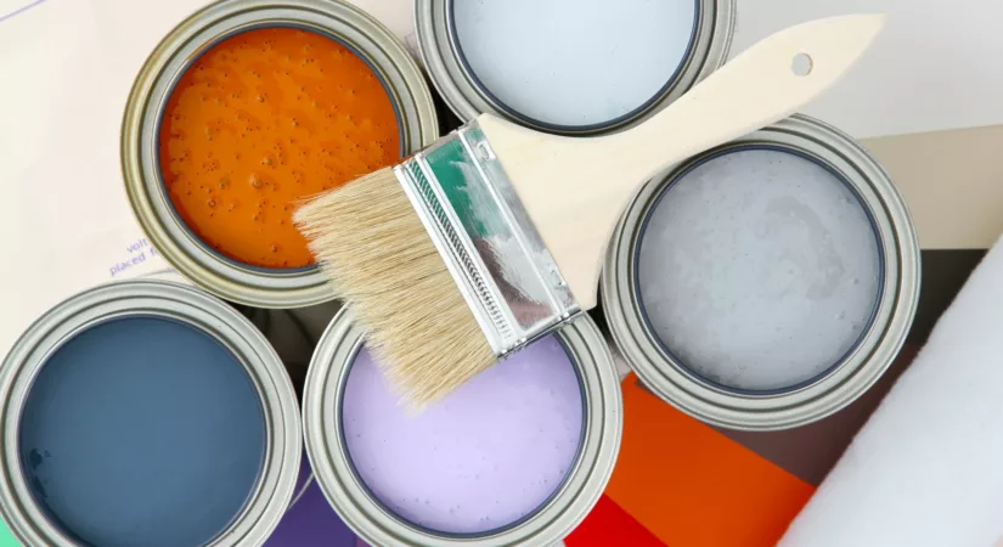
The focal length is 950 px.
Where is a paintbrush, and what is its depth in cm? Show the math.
Position in the image: (533, 214)
Opposite edges: (358, 311), (883, 20)
Apparent size = √((883 − 358)² + (311 − 20)²) = 600 px
Physical size ≈ 19.2 cm
Distance from the camera = focal length × physical size / apparent size = 950 × 19.2 / 600 = 30.4 cm
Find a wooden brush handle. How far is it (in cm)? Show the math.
Position in the image: (665, 139)
Opposite edges: (530, 215), (884, 18)
Apparent size = √((884 − 530)² + (215 − 18)²) = 405 px
Physical size ≈ 12.8 cm
Distance from the camera = focal length × physical size / apparent size = 950 × 12.8 / 405 = 30.0 cm
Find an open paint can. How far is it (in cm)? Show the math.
Position in the image: (765, 278)
Opposite edges: (629, 364), (899, 193)
Apparent size = √((899 − 629)² + (364 − 193)²) = 320 px
Physical size ≈ 11.1 cm
Distance from the camera = focal length × physical size / apparent size = 950 × 11.1 / 320 = 33.0 cm
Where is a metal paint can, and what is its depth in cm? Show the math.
Position in the image: (822, 383)
Opposite edges: (642, 378), (905, 203)
Apparent size = √((905 − 642)² + (378 − 203)²) = 316 px
Physical size ≈ 10.7 cm
Distance from the camera = focal length × physical size / apparent size = 950 × 10.7 / 316 = 32.2 cm
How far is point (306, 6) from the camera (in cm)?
31.8
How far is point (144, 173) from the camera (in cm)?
31.8
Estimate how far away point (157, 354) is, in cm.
32.7
